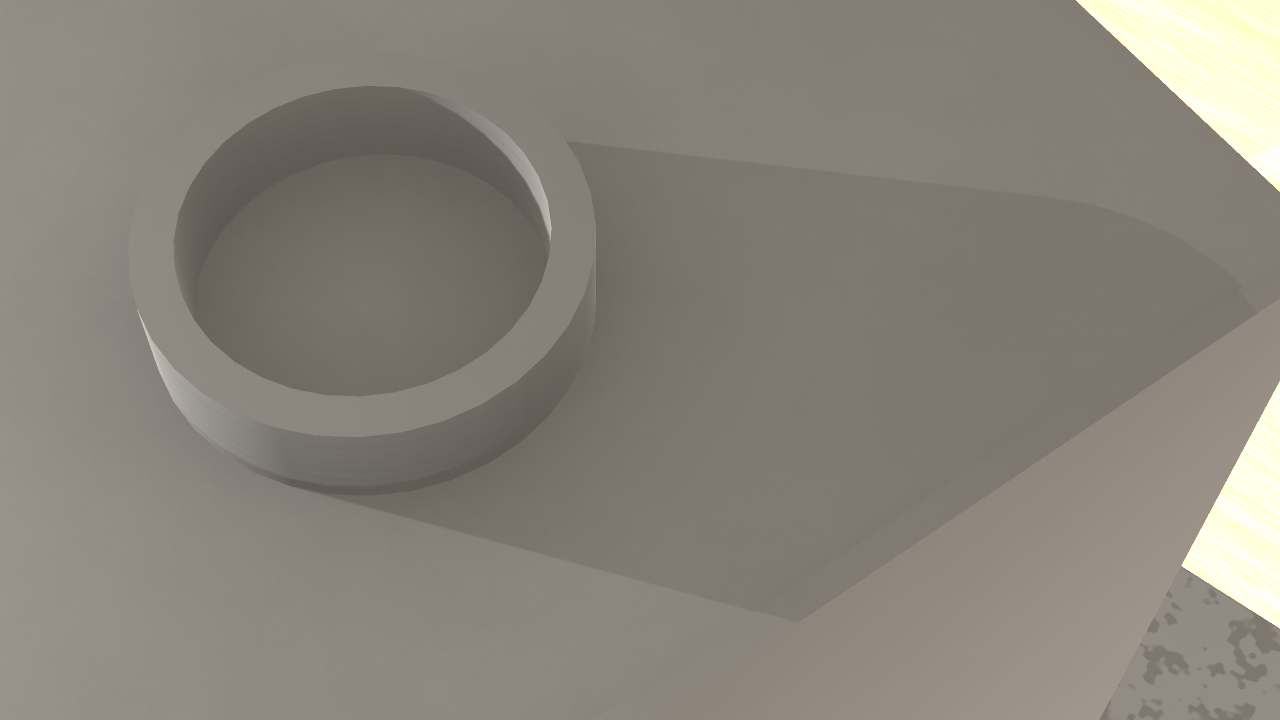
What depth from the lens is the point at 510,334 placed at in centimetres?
41.4

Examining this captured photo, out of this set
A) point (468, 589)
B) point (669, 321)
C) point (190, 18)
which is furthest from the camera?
point (190, 18)

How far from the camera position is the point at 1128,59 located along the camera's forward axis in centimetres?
48.2

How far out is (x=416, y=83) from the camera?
1.462ft

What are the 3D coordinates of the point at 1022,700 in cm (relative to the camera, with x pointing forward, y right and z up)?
(59.0, 10.7, -9.5)

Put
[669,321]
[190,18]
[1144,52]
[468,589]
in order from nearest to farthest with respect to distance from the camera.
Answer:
1. [468,589]
2. [669,321]
3. [190,18]
4. [1144,52]

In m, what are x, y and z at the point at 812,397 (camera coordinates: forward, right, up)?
(0.435, 0.036, -0.008)

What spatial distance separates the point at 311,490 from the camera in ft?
1.385

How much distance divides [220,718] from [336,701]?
22 millimetres

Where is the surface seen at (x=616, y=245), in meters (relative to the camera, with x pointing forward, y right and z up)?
(0.454, -0.005, 0.025)

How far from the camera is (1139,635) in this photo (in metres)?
0.624

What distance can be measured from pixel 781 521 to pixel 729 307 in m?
0.051

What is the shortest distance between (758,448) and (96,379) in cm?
13.7

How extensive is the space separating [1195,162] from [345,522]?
0.203m

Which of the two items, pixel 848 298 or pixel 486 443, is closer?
pixel 486 443

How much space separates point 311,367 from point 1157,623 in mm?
425

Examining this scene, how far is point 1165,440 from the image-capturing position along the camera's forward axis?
1.565 feet

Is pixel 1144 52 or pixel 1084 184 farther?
pixel 1144 52

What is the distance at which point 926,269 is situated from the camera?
1.482ft

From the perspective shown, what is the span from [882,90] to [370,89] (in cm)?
11.6

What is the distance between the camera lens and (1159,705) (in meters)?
0.747

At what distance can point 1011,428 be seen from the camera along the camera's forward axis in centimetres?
43.2

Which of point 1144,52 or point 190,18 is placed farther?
point 1144,52
